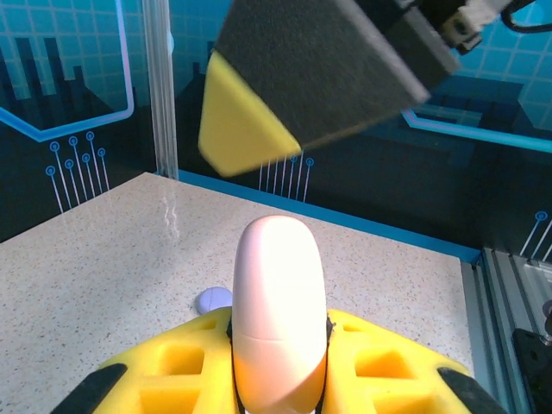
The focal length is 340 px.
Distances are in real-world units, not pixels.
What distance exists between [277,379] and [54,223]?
25.90 inches

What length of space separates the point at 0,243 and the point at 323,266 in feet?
1.718

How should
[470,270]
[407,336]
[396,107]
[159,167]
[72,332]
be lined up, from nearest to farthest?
[396,107] → [72,332] → [407,336] → [470,270] → [159,167]

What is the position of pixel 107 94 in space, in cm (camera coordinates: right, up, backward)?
(-33.1, 22.0, -65.5)

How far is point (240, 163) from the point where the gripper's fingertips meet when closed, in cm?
5.1

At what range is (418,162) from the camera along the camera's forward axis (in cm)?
62.3

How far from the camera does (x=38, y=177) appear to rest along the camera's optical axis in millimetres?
568

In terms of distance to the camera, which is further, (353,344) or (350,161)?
(350,161)

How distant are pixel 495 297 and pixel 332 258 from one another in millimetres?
258

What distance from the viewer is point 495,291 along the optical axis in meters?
0.528

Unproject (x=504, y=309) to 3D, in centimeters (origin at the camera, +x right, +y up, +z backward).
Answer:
(34.0, -15.3, -49.4)

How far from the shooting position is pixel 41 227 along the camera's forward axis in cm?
58.0

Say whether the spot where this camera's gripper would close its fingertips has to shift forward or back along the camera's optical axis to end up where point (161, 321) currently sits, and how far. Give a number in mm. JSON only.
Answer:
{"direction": "forward", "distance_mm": 334}

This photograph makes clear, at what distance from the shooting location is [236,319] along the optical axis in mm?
73

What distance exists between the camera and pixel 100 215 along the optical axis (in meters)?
0.631

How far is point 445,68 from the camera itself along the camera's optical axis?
8.6 cm

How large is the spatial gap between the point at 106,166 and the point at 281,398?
731 millimetres

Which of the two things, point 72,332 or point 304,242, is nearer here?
point 304,242

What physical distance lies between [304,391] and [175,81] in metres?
0.791

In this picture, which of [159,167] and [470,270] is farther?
[159,167]

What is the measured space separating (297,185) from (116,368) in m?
0.690

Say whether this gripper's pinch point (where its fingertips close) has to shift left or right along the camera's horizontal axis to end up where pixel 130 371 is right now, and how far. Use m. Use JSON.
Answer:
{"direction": "left", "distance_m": 0.030}

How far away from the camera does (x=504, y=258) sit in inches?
24.00

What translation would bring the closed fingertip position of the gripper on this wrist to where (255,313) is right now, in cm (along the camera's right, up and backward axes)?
(-0.5, 1.2, 2.4)

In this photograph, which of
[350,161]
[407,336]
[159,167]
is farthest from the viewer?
[159,167]

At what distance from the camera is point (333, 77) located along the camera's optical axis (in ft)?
0.278

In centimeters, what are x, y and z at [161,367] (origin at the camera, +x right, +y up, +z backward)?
(-2.4, -3.5, -7.1)
